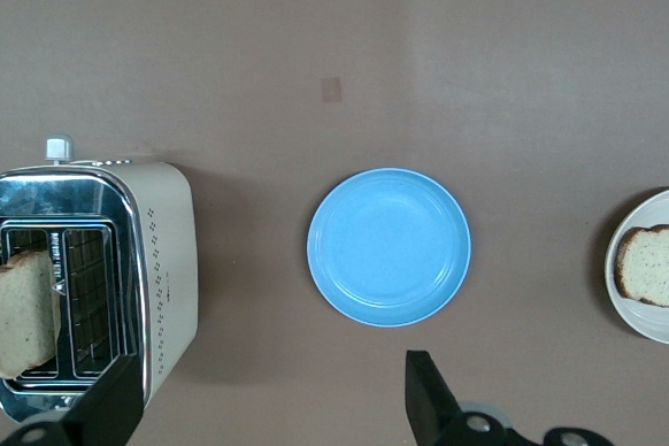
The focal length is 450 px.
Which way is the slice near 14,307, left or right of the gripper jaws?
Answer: left
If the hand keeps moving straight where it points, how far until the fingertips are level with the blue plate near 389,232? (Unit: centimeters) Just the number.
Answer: 39.0
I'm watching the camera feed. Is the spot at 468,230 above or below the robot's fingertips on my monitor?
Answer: Above
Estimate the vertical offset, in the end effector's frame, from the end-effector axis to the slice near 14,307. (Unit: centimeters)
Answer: down 5.4
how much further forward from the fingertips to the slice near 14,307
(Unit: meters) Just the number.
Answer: 0.213
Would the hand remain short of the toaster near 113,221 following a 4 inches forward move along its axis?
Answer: Yep
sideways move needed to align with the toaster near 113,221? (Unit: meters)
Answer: left 0.158
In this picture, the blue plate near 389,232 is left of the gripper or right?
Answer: right
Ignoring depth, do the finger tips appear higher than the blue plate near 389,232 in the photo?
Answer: Nope
